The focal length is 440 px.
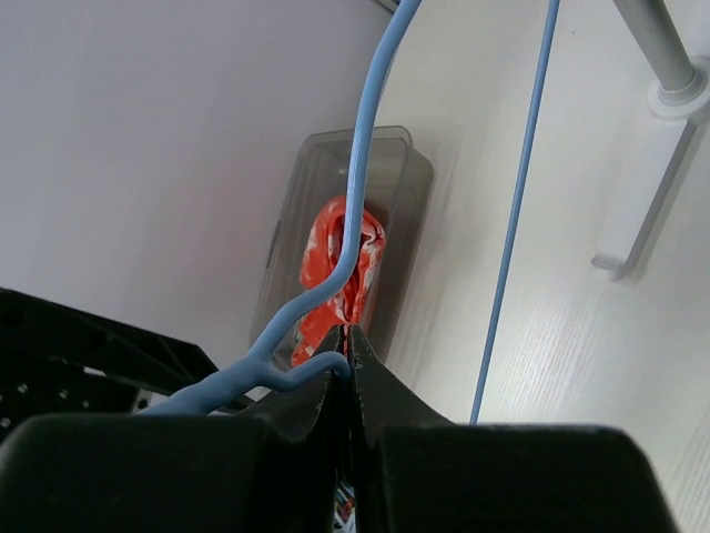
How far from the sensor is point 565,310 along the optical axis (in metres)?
0.462

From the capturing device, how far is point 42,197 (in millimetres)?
615

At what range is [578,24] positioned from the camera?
0.516 metres

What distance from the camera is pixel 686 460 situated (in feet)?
1.177

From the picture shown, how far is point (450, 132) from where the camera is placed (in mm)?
645

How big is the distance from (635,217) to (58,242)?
0.747 metres

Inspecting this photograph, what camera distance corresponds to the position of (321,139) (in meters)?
0.778

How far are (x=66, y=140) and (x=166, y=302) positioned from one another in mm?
295

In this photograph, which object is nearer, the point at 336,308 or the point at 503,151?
the point at 503,151

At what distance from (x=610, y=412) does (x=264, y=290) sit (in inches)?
23.63

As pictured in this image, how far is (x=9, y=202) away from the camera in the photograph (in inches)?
23.46

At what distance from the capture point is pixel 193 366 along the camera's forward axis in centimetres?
22.9

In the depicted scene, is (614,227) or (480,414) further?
(480,414)

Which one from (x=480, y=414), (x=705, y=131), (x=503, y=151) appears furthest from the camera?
(x=503, y=151)

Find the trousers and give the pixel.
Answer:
(335,261)

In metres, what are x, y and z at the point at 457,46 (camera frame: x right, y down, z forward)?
(0.160, -0.349, 0.672)

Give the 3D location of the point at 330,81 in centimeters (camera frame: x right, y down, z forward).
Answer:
(-4.7, -35.5, 81.6)

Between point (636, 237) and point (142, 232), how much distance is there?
68.2 centimetres
